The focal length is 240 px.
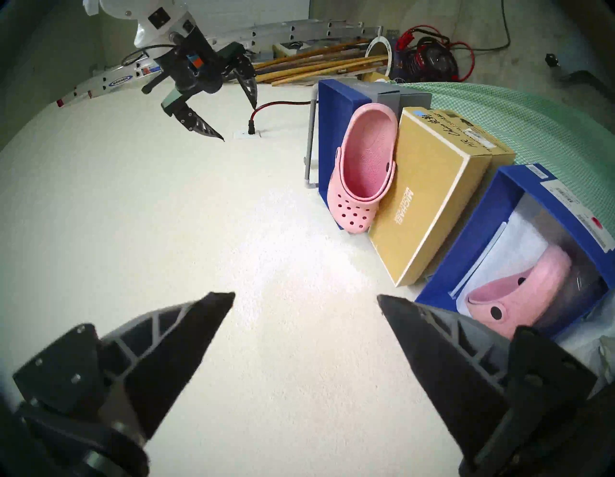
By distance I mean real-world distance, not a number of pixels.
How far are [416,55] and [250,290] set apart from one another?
1.472 m

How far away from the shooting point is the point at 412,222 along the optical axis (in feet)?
1.207

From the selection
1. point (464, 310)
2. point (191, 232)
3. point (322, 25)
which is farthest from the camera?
point (322, 25)

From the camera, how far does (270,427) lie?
0.330 meters

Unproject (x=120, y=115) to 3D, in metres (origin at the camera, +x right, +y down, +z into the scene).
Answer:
(-1.050, -0.687, 1.125)

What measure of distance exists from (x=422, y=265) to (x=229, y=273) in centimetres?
39.6

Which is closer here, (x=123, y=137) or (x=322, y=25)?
(x=123, y=137)

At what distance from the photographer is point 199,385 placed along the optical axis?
363 mm

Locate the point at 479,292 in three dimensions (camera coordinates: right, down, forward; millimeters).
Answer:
(249, 80, 308)

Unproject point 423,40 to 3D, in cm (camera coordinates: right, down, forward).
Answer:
(64.2, -107.6, 107.2)

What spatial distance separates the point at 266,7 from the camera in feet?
9.621

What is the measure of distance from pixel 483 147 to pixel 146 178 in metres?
0.897

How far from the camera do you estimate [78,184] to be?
698 millimetres

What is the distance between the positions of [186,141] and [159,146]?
0.109m

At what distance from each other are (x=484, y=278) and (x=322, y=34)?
2.147 meters

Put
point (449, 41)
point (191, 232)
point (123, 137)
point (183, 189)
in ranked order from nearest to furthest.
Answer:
point (191, 232), point (183, 189), point (123, 137), point (449, 41)

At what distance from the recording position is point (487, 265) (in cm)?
33.7

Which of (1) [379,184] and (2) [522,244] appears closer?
(2) [522,244]

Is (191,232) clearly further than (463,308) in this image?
Yes

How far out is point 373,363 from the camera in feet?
1.325

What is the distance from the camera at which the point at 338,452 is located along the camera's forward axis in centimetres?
30.9

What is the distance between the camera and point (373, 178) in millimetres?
412

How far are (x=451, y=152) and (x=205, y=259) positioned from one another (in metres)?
0.515
